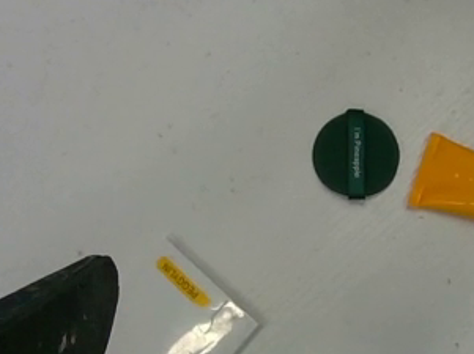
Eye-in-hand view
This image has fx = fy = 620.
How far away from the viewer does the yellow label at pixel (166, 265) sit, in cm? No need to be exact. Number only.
36

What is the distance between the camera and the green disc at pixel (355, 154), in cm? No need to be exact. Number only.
36

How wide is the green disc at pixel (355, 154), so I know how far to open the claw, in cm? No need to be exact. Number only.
5

